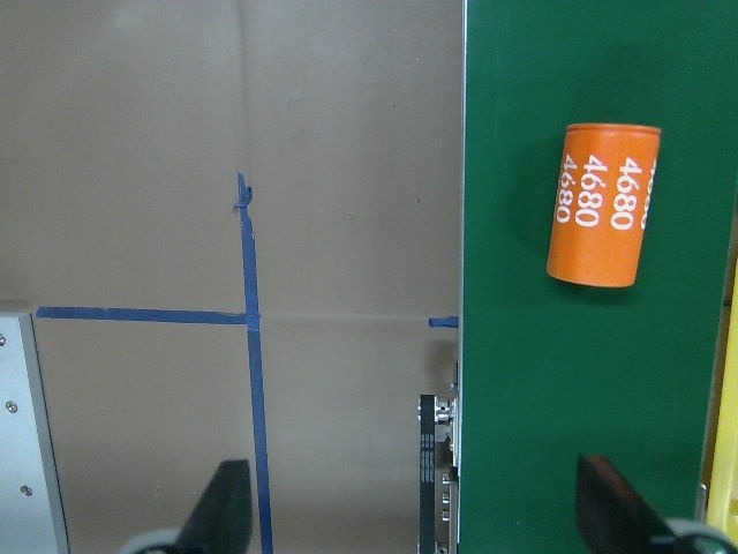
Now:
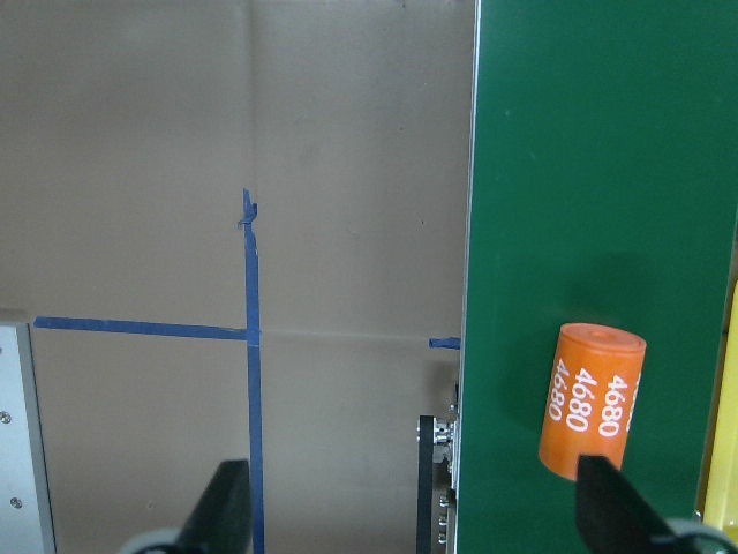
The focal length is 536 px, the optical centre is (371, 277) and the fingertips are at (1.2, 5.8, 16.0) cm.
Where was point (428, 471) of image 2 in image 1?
[430, 450]
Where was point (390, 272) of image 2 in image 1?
[387, 252]
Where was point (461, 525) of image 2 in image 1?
[464, 509]
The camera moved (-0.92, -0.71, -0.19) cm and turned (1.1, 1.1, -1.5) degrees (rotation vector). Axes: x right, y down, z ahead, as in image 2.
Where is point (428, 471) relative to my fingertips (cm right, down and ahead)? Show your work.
Match in image 1: (430, 450)
Lens distortion: small
Corrected for the turn = (430, 450) rotated by (-1.1, -1.1, 1.5) degrees = (415, 462)
Shift in x = 415 − 428 = -13 px
Pixels from centre = 415 − 371 = 44 px
Depth = (focal length × move right − pixels from centre × move ahead) / shift = (536 × (-0.92) − 44 × (-0.19)) / (-13) = (-493.12 − (-8.36)) / (-13) = -484.76 / (-13) = 37.3 cm
Right of the camera = (x − centre x) × depth / focal length = (428 − 371) × 37.3 / 536 = 4.0 cm
Down from the camera = (y − centre y) × depth / focal length = (471 − 277) × 37.3 / 536 = 13.5 cm
From the fingertips = (right, down, depth) − fingertips = (4.0, 13.5, 37.3) − (1.2, 5.8, 16.0) = (2.8, 7.7, 21.3) cm
Between the fingers? no
